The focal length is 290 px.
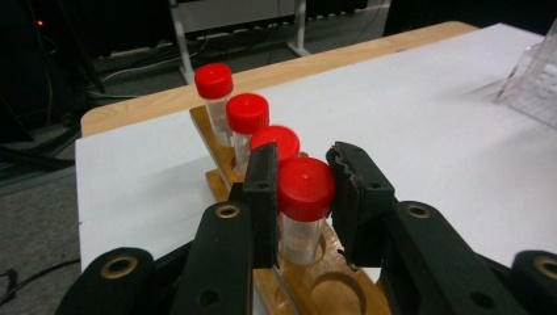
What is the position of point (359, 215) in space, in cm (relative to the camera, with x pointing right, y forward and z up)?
(2.2, 7.7, -1.6)

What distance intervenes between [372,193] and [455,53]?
1.781 ft

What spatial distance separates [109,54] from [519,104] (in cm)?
211.7

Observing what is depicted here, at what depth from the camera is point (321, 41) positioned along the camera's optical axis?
205.3cm

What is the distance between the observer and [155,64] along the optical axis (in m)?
1.783

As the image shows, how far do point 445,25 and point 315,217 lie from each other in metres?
0.742

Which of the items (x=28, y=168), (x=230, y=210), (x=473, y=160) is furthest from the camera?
(x=28, y=168)

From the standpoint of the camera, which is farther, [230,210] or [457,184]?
[457,184]

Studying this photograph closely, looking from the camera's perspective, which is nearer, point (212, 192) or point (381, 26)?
point (212, 192)

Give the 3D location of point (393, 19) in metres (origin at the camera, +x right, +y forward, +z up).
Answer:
(0.589, 1.455, 0.714)

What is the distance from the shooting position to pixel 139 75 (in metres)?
1.712

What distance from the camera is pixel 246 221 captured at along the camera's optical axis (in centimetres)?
6.7

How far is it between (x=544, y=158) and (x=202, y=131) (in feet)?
1.161

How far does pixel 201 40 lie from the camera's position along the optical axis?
1.992 m

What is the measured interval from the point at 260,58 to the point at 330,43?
0.532 metres

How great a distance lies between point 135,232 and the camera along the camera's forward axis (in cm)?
23.6

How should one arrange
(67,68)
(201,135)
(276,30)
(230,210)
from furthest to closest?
(276,30), (67,68), (201,135), (230,210)

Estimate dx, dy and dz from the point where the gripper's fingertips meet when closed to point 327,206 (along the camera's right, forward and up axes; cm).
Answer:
(0.6, -2.3, -0.8)

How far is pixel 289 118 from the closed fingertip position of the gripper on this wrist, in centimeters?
24.6

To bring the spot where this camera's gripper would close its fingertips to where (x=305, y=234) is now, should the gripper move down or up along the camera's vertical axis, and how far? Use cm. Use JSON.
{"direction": "down", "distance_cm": 1.8}

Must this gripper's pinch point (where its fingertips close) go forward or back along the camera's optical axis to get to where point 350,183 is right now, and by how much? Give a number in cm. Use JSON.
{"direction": "back", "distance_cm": 3.4}

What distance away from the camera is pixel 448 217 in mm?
249

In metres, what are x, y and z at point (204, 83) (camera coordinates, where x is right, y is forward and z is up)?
(-0.041, 0.156, 0.041)

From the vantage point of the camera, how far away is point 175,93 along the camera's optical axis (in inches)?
17.02

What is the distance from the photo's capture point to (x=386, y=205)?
0.075 meters

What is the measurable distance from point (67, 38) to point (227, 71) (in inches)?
58.24

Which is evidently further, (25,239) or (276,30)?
(276,30)
